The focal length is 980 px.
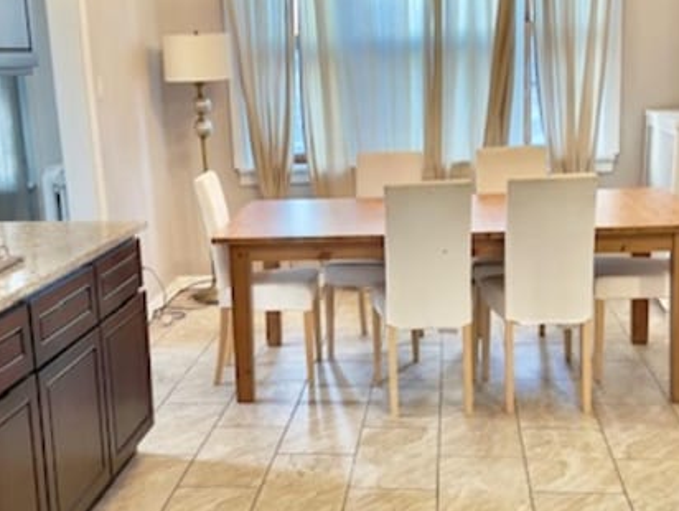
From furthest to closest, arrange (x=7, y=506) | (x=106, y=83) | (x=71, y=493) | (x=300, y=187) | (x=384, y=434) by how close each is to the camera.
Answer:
(x=300, y=187)
(x=106, y=83)
(x=384, y=434)
(x=71, y=493)
(x=7, y=506)

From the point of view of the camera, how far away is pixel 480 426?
156 inches

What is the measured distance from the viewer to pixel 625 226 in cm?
401

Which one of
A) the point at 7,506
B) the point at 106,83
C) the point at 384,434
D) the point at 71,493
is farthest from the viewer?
the point at 106,83

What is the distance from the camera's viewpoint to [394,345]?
4.06 metres

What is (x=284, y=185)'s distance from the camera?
6315mm

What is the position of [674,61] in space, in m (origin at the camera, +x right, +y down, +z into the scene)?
(2.03, -1.17, 6.13)

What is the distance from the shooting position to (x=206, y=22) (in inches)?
247

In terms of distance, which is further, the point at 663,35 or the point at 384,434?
the point at 663,35

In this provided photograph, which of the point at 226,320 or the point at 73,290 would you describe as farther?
the point at 226,320

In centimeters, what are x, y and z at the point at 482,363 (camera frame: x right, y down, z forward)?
(66, 50, 458)

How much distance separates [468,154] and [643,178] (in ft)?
3.56

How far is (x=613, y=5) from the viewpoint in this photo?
6053mm

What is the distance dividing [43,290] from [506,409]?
2122mm

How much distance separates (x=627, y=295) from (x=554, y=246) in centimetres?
54

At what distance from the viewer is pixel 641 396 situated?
4224 millimetres

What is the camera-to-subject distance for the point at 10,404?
2510 millimetres

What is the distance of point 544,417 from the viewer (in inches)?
158

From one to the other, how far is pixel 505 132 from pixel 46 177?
281 centimetres

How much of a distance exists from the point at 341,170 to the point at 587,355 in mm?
2650

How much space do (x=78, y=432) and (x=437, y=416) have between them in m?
1.64

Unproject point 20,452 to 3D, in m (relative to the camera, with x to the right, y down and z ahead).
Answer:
(-0.86, 0.53, 2.55)

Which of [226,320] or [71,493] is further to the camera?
[226,320]
